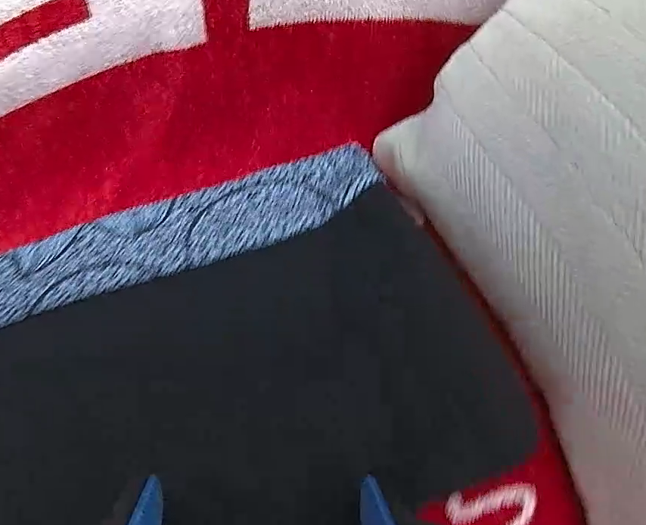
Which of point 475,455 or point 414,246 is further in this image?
point 414,246

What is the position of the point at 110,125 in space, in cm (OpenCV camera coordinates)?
(-7.6, -5.5, 15.7)

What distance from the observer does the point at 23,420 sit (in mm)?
140

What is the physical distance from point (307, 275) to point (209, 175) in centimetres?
6.1

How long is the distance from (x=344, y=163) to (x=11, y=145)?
139 millimetres

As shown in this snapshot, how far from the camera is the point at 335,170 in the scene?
0.677ft

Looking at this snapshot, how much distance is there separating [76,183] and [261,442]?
0.412ft

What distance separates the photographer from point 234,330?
0.536 ft

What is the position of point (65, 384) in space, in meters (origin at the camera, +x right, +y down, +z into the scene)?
(-0.095, 0.042, 0.149)

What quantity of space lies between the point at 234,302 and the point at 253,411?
0.04 m

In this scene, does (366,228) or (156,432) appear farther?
(366,228)

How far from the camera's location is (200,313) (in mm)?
168

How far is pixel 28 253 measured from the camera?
176 millimetres

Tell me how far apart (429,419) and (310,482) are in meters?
0.04

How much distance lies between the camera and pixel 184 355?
0.16 m

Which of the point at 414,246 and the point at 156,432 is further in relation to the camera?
the point at 414,246

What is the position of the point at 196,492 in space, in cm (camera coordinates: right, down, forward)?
(-3.9, 7.1, 12.8)

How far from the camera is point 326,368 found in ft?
0.51

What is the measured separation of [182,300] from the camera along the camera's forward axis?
171 millimetres

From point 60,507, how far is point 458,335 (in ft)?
0.51

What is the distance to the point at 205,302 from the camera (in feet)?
0.56
